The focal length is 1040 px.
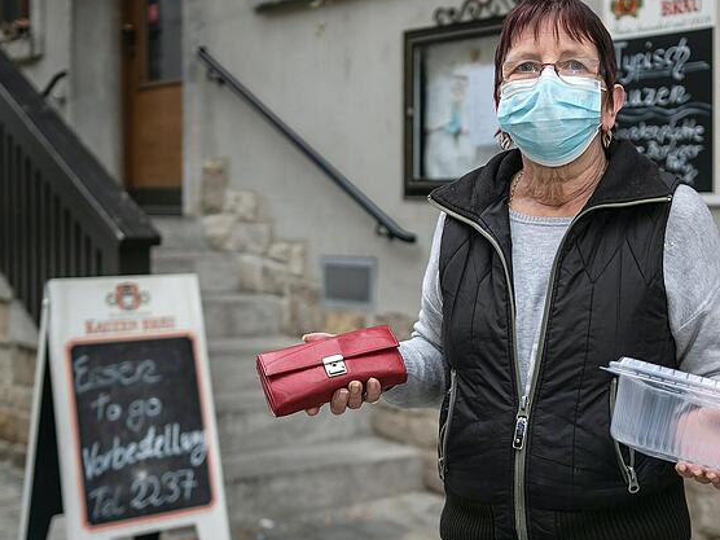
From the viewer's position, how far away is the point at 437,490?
5.24 m

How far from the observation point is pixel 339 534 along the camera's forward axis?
4.73m

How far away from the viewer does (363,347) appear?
201 cm

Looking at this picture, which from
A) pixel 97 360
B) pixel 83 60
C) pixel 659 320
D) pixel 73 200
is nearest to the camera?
pixel 659 320

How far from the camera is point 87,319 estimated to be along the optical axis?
4033mm

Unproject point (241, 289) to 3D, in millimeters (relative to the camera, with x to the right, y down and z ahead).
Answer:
(-747, 123, 6589)

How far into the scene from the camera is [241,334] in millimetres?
6137

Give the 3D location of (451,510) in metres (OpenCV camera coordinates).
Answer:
(0.18, 0.48, 2.05)

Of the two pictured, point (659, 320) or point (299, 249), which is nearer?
point (659, 320)

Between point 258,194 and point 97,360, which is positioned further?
point 258,194

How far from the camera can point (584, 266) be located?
1.84 m

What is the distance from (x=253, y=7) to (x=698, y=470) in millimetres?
5379

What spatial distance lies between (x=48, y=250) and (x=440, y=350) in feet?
11.6

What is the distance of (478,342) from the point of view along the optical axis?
191cm

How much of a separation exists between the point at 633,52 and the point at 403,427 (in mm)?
2313

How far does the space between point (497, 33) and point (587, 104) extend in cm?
308

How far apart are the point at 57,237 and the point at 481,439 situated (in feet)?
12.1

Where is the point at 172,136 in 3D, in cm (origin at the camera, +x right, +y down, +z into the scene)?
(-138, -99, 773)

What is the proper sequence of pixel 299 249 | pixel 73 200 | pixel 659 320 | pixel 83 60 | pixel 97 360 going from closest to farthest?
pixel 659 320 → pixel 97 360 → pixel 73 200 → pixel 299 249 → pixel 83 60

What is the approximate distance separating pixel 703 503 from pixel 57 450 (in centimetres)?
253

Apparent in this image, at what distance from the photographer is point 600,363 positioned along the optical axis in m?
1.79

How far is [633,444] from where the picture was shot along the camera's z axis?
5.70ft

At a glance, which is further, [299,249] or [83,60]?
[83,60]
